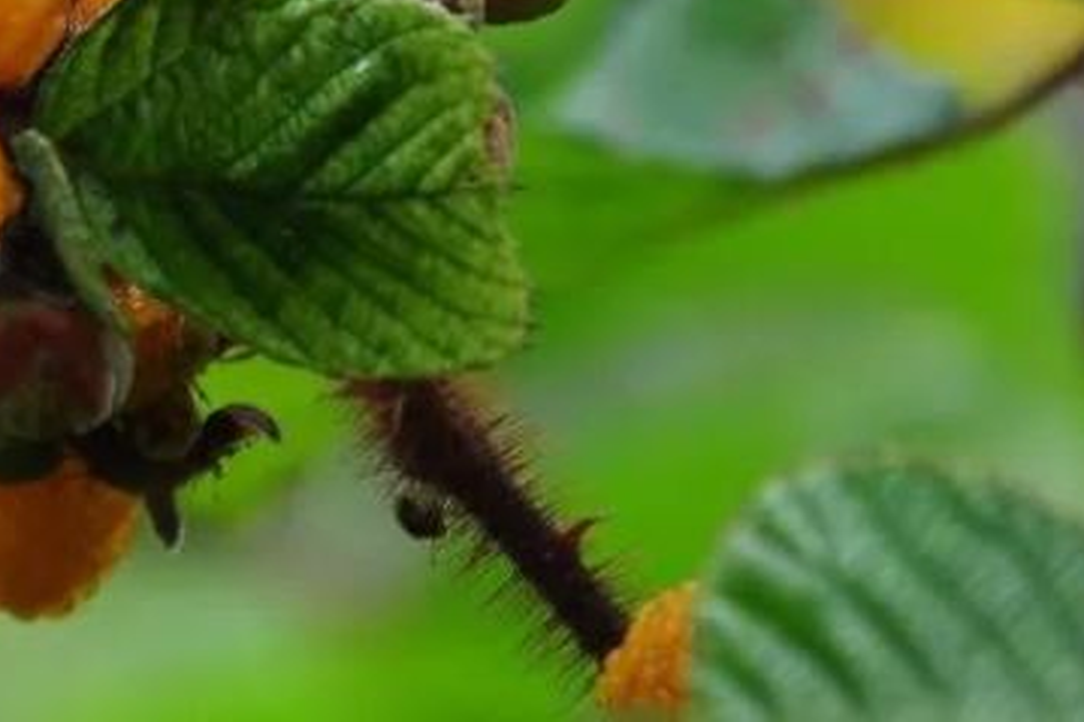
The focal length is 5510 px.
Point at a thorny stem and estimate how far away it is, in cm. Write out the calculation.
Pixel: (493, 499)
Edges: (381, 382), (620, 638)
Span in the image = √((620 − 381)² + (638 − 382)²) = 350 px
Actual span ≈ 1.6 cm
Distance from the camera = focal length × actual span ÷ span in the image = 5510 × 1.6 ÷ 350 = 25.2 cm
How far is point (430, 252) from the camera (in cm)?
23.9
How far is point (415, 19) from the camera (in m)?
0.233
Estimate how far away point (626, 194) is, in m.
0.320
